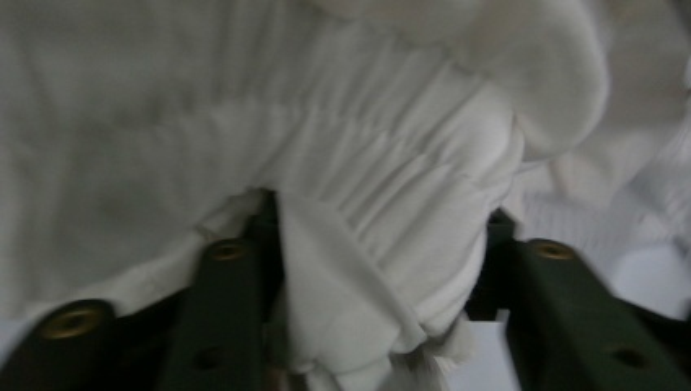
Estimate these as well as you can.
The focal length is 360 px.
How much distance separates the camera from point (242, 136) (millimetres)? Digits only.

92

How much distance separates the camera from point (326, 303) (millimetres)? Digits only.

72

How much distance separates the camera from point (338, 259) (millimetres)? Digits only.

76

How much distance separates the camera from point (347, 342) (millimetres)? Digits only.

71

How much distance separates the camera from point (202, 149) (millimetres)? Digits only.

93

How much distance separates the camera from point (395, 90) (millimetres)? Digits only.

89

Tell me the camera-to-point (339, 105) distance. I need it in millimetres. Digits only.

91

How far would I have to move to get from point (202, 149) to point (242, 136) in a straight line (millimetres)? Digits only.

11

